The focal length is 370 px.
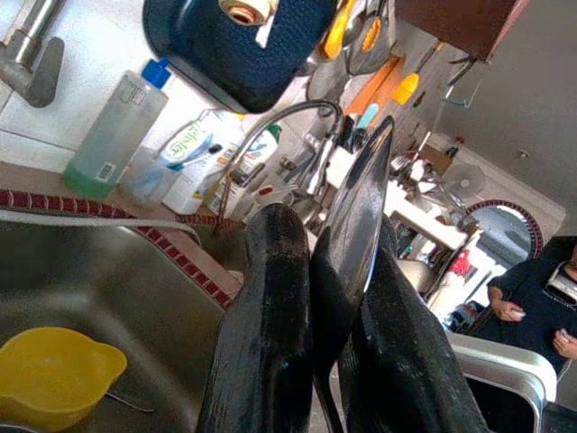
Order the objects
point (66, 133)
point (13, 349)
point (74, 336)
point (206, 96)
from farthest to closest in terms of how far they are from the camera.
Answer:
point (206, 96) → point (66, 133) → point (74, 336) → point (13, 349)

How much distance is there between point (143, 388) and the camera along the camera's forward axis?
1.488 feet

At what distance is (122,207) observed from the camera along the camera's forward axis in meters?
0.516

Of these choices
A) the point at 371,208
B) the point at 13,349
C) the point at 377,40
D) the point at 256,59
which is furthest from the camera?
the point at 377,40

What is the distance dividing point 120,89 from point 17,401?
340 millimetres

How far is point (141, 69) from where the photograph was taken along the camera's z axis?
487 mm

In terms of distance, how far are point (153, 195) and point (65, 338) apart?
0.779ft

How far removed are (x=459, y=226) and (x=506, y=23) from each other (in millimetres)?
496

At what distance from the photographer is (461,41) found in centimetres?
98.7

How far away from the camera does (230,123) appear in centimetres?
62.0

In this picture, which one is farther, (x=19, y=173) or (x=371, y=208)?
(x=19, y=173)

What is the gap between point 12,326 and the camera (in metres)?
0.405

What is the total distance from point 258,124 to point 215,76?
0.245m

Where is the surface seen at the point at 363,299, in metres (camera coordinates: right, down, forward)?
(0.012, 0.015, 0.063)

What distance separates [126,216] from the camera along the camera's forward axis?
0.503m

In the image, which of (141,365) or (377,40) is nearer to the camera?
(141,365)

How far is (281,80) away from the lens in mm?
588

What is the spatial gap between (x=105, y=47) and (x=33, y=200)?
7.73 inches

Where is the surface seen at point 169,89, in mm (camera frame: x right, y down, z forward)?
(-188, -192, 556)

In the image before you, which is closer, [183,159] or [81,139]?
[81,139]

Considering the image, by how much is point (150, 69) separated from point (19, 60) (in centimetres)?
15.1

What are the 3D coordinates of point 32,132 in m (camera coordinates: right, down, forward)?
(-0.299, -0.095, 0.416)

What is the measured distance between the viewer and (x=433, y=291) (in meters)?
0.940
